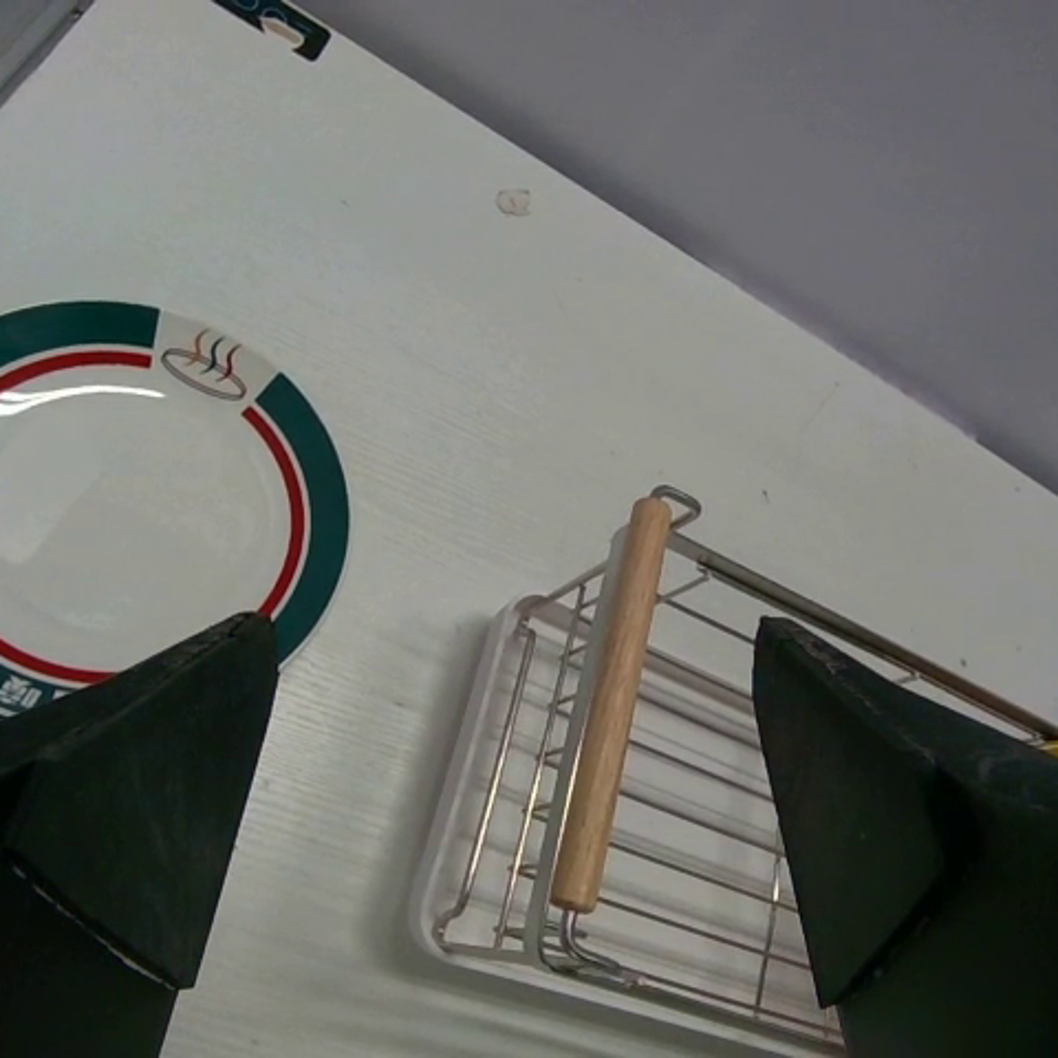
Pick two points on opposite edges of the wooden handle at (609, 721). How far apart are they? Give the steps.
Real span ~ 14.2 cm
Endpoints: (571, 908), (656, 498)
Span in the image = sqrt((656 - 571)**2 + (908 - 498)**2) = 419 px
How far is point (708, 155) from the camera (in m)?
0.598
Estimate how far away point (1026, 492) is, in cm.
76.2
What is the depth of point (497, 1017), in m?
0.403
